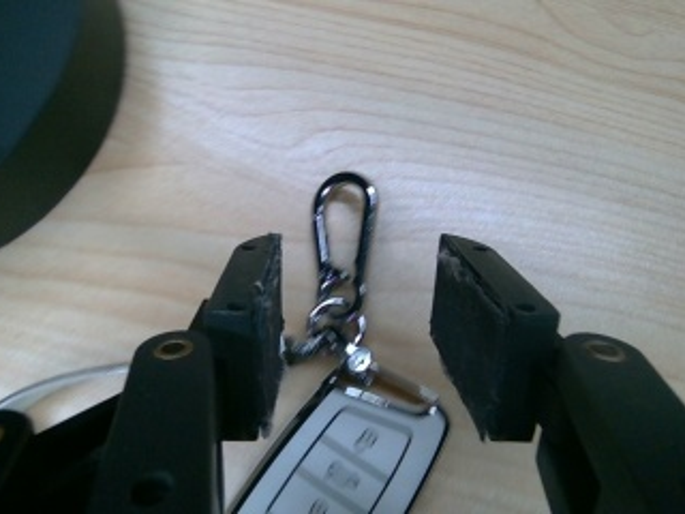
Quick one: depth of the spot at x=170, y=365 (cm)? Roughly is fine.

7 cm or so.

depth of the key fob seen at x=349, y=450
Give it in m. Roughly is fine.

I'd estimate 0.12 m.

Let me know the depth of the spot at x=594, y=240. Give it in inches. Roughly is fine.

The spot at x=594, y=240 sits about 6 in away.

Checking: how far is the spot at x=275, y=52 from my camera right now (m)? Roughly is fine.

Around 0.16 m.

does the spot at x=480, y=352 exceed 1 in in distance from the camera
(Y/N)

Y

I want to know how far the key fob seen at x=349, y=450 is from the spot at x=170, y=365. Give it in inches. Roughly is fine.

It comes to 3 in.

